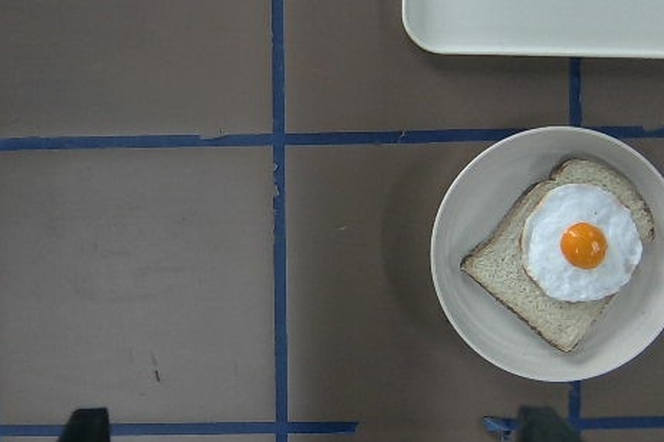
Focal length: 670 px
Q1. How wide does the plate located at 518,161 measure?
a) 0.20 m
b) 0.09 m
A1. a

Q2. Give the 3D distance separating the bread located at 562,323 and the plate located at 518,161.
a) 0.13 m
b) 0.06 m
c) 0.03 m
A2. a

Q3. How wide is the egg-topped slice located at 582,244 from the gripper's point of view?
a) 0.06 m
b) 0.09 m
A3. b

